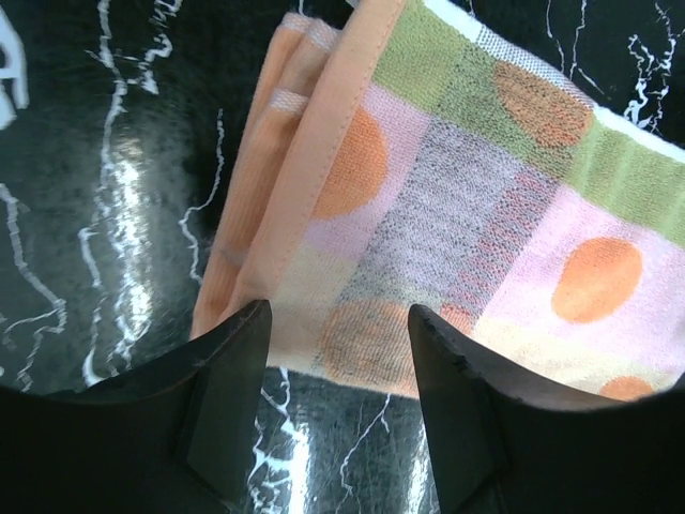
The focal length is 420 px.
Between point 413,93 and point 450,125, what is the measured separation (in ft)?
0.058

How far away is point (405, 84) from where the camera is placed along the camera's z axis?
137mm

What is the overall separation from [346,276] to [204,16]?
9.8 centimetres

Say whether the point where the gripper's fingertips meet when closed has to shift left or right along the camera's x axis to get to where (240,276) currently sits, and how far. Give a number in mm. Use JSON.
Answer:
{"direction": "left", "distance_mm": 34}

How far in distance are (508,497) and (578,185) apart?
13.7 centimetres

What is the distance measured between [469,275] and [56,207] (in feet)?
0.497

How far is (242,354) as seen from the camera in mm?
111

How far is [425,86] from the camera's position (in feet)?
0.456

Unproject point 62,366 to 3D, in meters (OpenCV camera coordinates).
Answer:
(-0.107, 0.040, 0.157)

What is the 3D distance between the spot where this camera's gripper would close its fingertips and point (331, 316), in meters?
0.009

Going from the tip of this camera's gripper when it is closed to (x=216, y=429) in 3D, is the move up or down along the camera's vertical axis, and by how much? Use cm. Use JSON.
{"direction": "down", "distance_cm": 1.7}

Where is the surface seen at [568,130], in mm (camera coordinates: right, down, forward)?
(85, -50, 157)

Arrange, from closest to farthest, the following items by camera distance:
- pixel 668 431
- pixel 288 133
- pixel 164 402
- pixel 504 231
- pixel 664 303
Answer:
pixel 668 431 < pixel 164 402 < pixel 288 133 < pixel 504 231 < pixel 664 303

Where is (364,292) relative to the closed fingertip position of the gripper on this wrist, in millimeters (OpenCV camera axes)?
(10, -7, 7)

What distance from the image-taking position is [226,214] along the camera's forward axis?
0.471ft

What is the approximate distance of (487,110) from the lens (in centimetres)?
14.7

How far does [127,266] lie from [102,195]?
0.087 ft

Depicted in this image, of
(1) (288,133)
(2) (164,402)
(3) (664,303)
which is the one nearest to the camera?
(2) (164,402)

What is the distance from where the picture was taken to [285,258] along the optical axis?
0.144 m

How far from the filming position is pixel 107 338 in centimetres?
15.8

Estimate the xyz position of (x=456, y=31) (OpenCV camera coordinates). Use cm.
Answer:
(3.7, -7.6, 13.7)

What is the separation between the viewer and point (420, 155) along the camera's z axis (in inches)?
5.76

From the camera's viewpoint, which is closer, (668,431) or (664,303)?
(668,431)

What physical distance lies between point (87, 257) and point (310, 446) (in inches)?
5.03

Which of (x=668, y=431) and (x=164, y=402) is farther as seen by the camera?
(x=164, y=402)

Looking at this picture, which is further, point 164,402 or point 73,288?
point 73,288

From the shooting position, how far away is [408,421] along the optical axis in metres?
0.207
